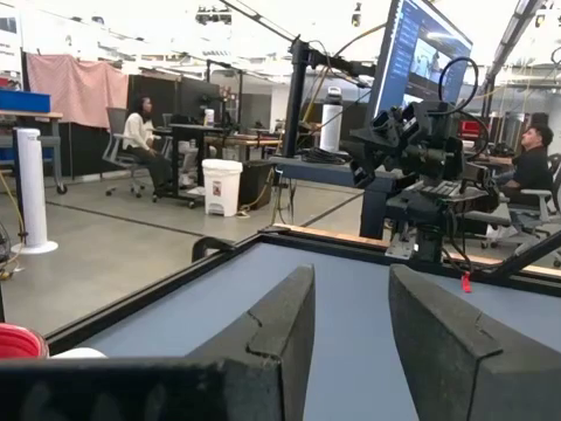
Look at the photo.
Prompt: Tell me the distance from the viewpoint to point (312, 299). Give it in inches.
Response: Roughly 3.6 inches.

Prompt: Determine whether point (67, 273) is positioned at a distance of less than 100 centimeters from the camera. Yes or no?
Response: No.

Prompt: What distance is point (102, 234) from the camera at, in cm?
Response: Close to 349.9 centimeters.

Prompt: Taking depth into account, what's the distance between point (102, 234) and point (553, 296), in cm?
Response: roughly 352.3 centimeters

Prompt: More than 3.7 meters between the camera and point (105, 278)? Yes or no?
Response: No.

